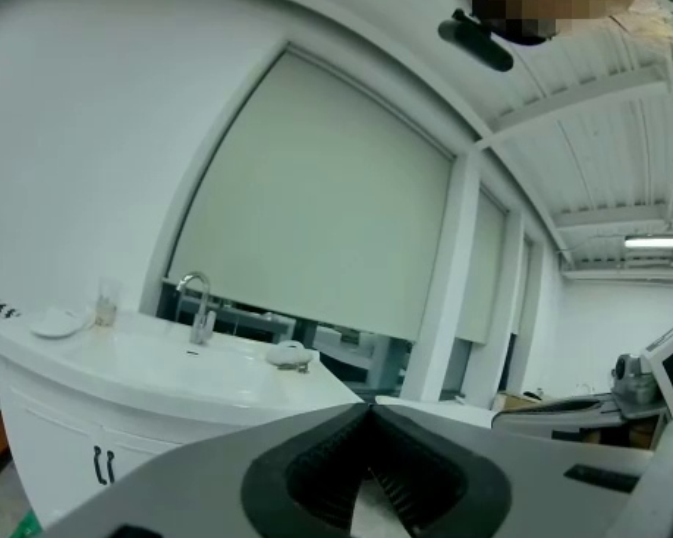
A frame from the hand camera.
The camera depth at point (x=427, y=223) is 1.57 metres.
As for point (x=532, y=386) and point (x=481, y=131), the farther away is point (x=532, y=386).
The estimated distance from point (x=415, y=398) to point (x=403, y=192) is 1.45 metres.
